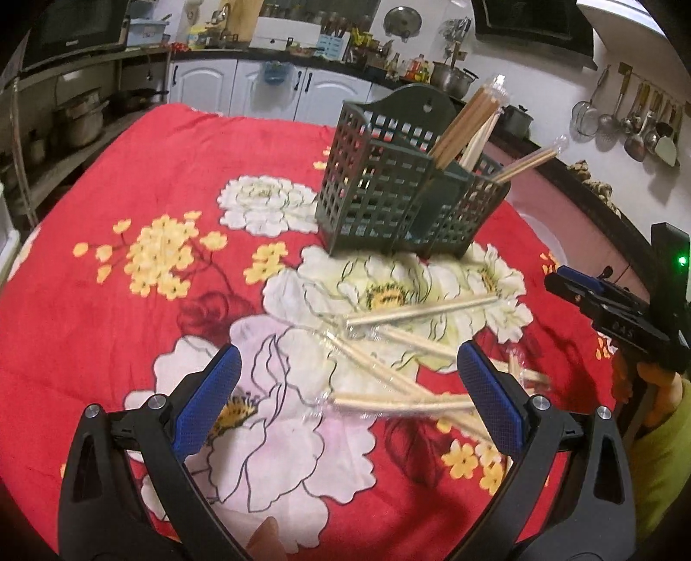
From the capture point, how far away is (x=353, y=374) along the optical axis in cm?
15.7

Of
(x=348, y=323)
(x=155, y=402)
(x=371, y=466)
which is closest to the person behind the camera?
(x=155, y=402)

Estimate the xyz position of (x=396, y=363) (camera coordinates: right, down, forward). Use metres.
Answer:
(0.034, 0.057, 0.173)

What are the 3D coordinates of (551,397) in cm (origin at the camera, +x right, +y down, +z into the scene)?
(20.2, 11.6, 18.4)

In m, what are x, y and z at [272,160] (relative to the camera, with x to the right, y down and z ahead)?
(-0.099, -0.162, 0.324)

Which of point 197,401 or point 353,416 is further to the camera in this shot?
point 353,416

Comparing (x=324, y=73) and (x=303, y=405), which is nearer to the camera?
(x=303, y=405)

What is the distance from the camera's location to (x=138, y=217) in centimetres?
18.9

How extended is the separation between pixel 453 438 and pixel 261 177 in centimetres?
31.5

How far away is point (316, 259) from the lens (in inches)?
8.61

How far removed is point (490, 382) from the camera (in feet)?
0.25

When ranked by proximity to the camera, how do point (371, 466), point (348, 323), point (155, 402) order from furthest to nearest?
point (348, 323) → point (371, 466) → point (155, 402)

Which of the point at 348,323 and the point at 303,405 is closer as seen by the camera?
the point at 303,405

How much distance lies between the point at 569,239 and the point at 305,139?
0.56 meters

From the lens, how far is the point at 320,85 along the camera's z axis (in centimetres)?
125.8

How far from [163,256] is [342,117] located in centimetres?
19.0

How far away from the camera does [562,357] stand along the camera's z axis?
0.746 feet

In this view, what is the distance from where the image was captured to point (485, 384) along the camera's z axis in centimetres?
7.9

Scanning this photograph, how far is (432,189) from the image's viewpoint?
214 mm

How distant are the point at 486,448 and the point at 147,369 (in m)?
0.22

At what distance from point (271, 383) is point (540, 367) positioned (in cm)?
25.3

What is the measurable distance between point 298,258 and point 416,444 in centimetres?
16.3

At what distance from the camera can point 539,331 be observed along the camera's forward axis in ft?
0.81
